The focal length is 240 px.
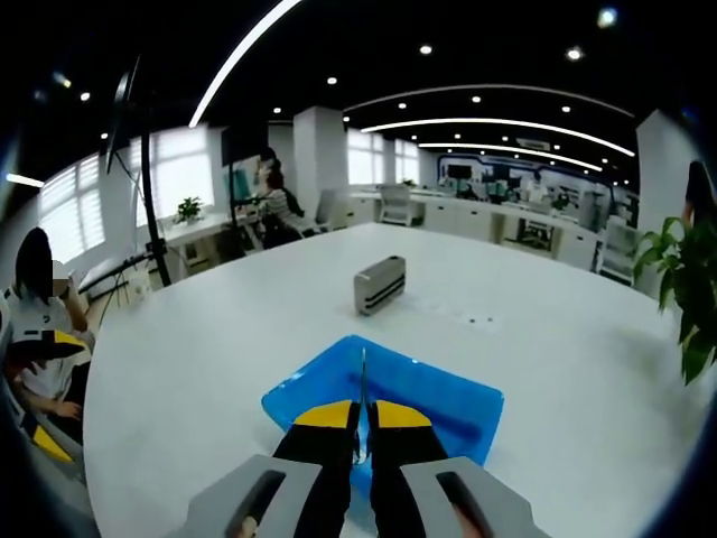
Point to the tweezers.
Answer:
(364, 376)

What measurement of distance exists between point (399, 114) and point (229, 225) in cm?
456.8

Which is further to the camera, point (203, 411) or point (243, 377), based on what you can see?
point (243, 377)

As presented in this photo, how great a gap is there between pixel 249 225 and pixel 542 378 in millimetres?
2347

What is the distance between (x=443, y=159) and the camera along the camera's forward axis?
16.828 ft

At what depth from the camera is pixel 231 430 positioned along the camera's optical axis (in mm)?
181

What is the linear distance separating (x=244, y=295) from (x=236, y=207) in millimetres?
1974

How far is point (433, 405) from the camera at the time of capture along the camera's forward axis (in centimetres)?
20.0

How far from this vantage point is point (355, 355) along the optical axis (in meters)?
0.240

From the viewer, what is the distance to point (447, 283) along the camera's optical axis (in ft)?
1.578

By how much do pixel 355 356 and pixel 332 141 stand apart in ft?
14.912

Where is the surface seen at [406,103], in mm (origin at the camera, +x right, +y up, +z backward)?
(878, 3623, -3565)

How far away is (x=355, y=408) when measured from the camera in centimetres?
9.3

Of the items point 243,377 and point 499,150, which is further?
point 499,150

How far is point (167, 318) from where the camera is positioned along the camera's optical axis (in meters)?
0.366

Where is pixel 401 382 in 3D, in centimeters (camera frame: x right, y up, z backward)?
(3.9, -9.3, -21.8)

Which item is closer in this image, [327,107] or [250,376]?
[250,376]

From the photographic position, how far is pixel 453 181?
4.735 meters
